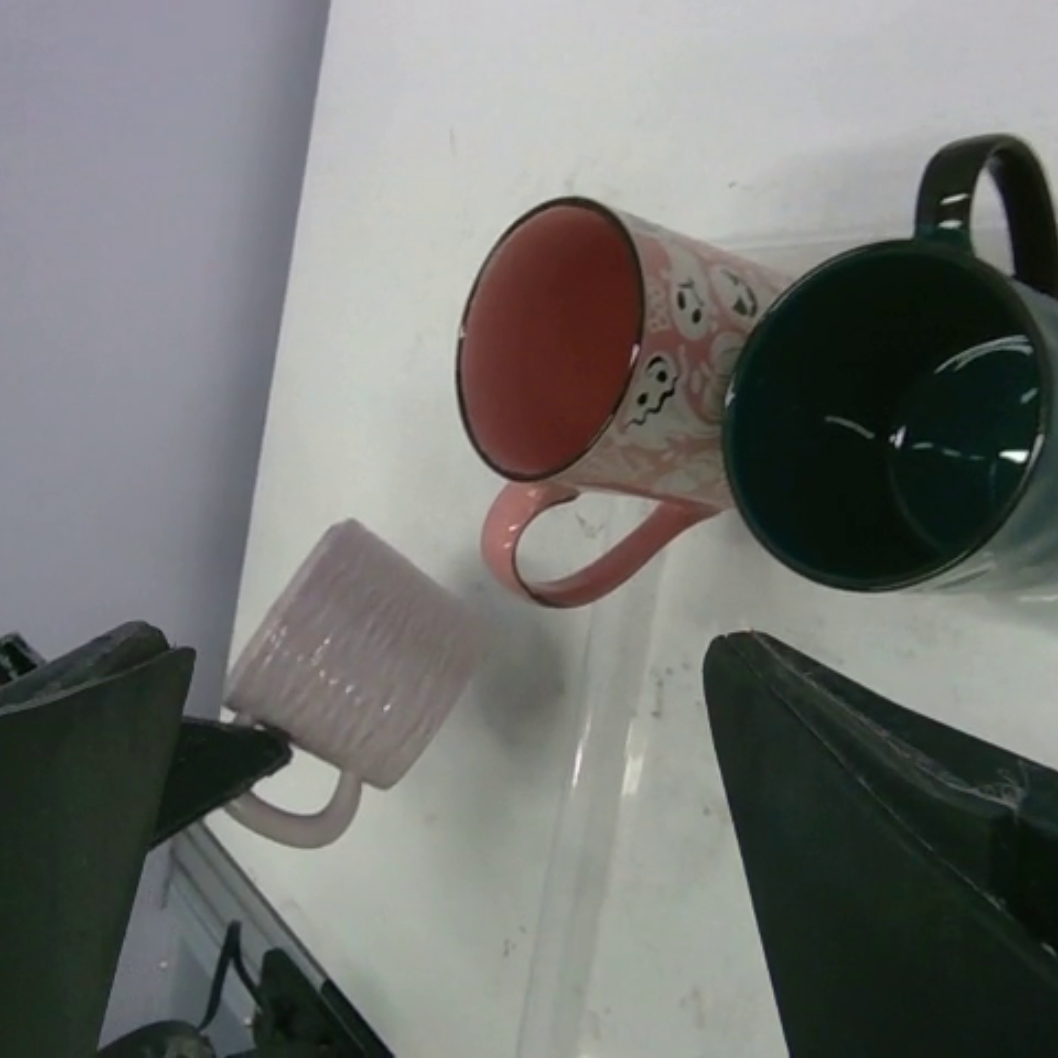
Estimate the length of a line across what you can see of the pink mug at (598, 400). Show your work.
Real size ≈ 12.9 cm
Endpoints: (544, 604), (647, 221)
Size in pixels = √((647 - 544)² + (604 - 221)²) = 397 px
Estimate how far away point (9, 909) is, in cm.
9.4
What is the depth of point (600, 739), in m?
0.42
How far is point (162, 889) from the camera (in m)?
0.81
